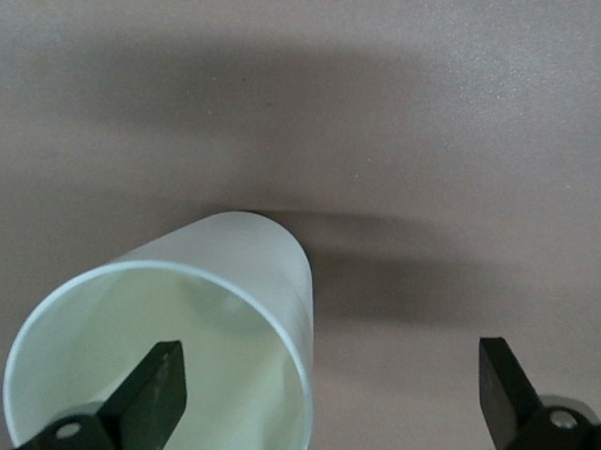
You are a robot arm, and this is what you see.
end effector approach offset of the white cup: 0.037 meters.
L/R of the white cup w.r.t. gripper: Left.
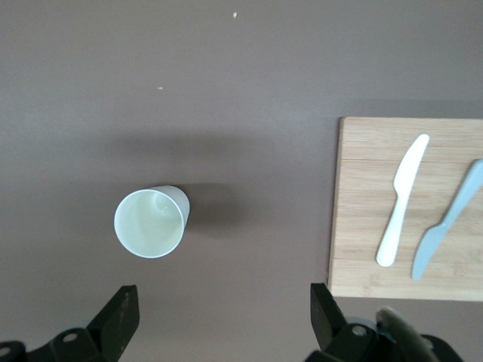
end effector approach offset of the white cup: 0.215 meters.
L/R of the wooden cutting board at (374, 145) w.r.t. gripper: Right.
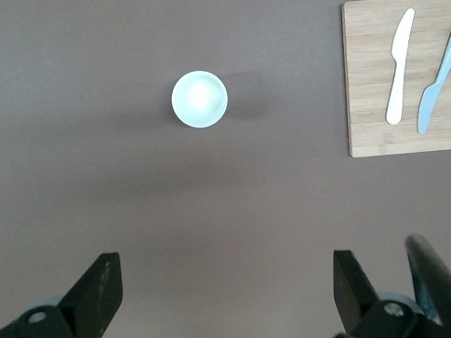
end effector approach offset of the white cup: 0.353 meters.
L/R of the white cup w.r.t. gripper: Left.
